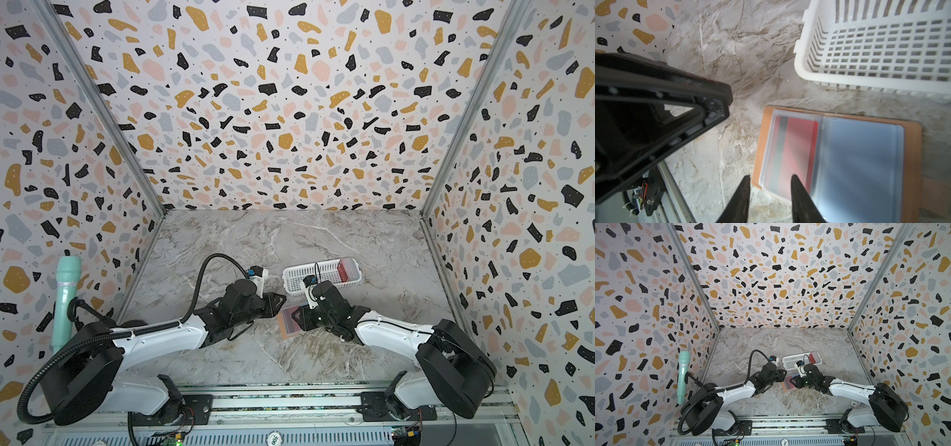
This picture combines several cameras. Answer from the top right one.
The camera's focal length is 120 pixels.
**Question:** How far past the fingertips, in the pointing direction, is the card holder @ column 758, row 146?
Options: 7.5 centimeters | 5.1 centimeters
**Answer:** 7.5 centimeters

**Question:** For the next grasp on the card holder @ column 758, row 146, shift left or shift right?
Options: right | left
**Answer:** left

